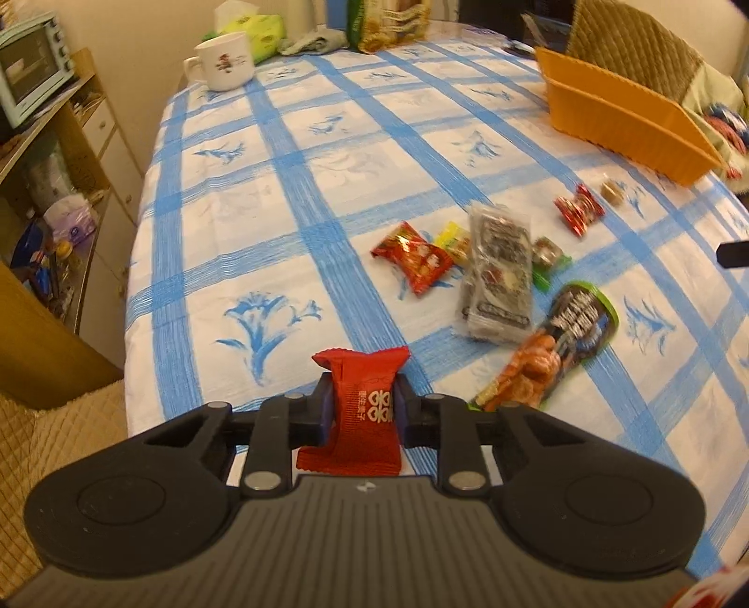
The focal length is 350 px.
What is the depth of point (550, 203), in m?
0.258
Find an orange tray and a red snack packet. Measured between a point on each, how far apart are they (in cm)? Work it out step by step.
Orange tray: at (597, 106), depth ≈ 27.2 cm
Red snack packet: at (422, 260), depth ≈ 20.9 cm
Offset in the image plane ≈ 28.1 cm
Depth offset = 27.2 - 20.9 = 6.3 cm
Straight-line distance = √(offset in the image plane² + depth offset²) = √(28.1² + 6.3²) = 28.8 cm
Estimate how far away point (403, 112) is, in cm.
35.1
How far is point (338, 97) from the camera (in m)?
0.381
